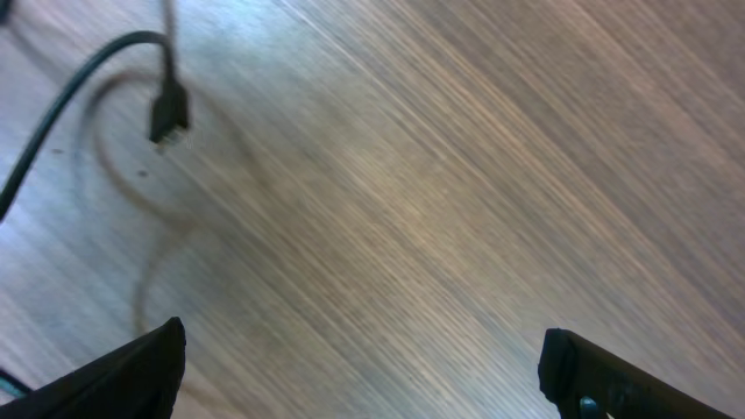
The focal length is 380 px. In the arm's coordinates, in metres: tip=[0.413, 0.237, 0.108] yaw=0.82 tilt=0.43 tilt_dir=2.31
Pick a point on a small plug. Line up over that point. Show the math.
Small plug: pixel (169, 121)
Spot straight below the gripper: (361, 270)
Offset right in the picture ≈ -0.108 m
Offset up in the picture ≈ 0.082 m
Picture right, in the arm's axes = (cos(yaw), sin(yaw)) = (cos(0.82), sin(0.82)) = (0.682, 0.731)
Picture up, in the arm's axes = (-sin(yaw), cos(yaw)) = (-0.731, 0.682)
Move = offset right × picture right + offset up × picture up = -0.108 × (0.682, 0.731) + 0.082 × (-0.731, 0.682) = (-0.134, -0.023) m
New position = tip + move = (0.413, 0.237) + (-0.134, -0.023) = (0.279, 0.214) m
Length of the move = √((-0.134)² + (-0.023)²) = 0.136 m
Lined up before the move (within 0.02 m)? 0.136 ≥ 0.02, so no
